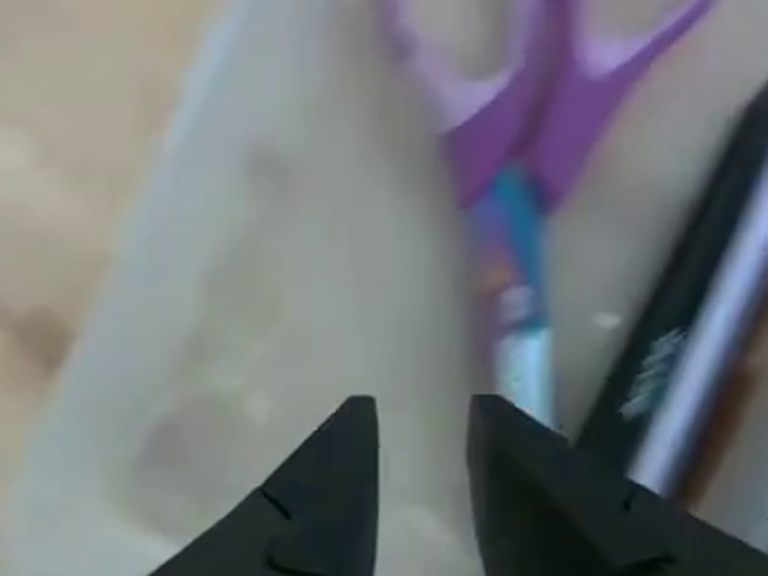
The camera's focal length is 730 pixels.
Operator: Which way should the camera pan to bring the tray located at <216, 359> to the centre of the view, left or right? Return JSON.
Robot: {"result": "left"}
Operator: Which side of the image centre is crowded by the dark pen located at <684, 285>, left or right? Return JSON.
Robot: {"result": "right"}
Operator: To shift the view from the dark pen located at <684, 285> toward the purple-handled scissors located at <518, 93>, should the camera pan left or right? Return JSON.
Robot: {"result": "left"}
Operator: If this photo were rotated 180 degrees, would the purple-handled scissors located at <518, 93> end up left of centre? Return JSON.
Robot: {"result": "yes"}
